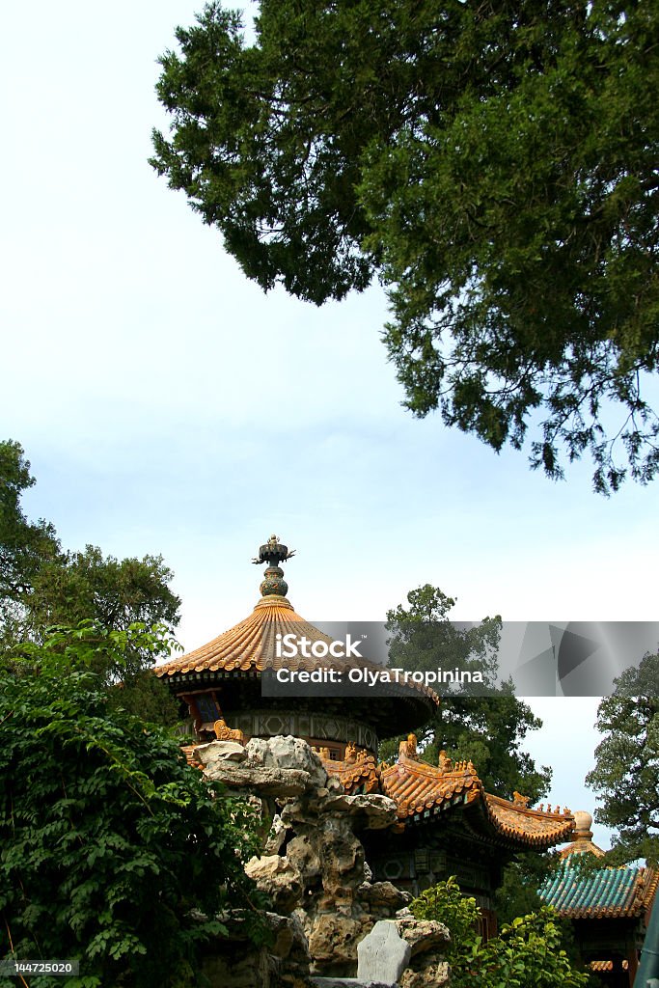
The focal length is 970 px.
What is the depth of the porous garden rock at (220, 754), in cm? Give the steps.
Opposite edges: (193, 757), (246, 749)
Real size ≈ 35.0 cm
Apparent size = √((246 - 193)² + (757 - 749)²) = 54 px
Distance = focal length · real size / apparent size = 970 · 35.0 / 54 = 628.7 cm
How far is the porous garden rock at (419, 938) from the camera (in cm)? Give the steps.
Opposite edges: (399, 934), (450, 935)
Real size ≈ 34.2 cm
Apparent size = √((450 - 399)² + (935 - 934)²) = 51 px
Distance = focal length · real size / apparent size = 970 · 34.2 / 51 = 650.5 cm
